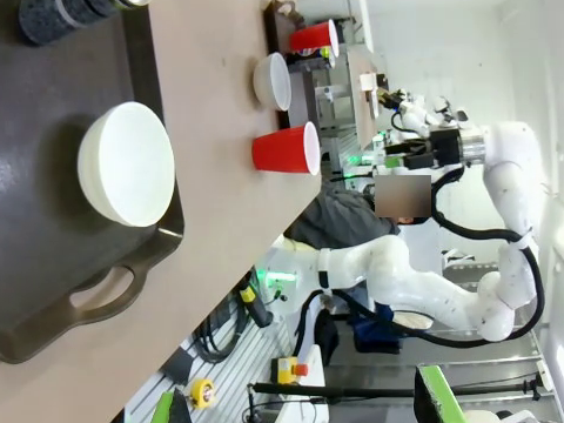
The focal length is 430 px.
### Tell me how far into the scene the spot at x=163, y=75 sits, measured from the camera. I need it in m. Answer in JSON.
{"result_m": 0.504}

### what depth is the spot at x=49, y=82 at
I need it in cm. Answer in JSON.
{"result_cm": 32.2}

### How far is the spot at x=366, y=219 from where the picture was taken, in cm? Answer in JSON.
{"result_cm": 210.9}

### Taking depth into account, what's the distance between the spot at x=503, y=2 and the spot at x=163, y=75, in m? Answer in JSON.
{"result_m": 4.905}

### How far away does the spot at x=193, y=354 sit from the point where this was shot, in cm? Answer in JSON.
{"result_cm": 79.2}

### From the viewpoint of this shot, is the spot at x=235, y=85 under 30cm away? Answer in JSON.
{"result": false}

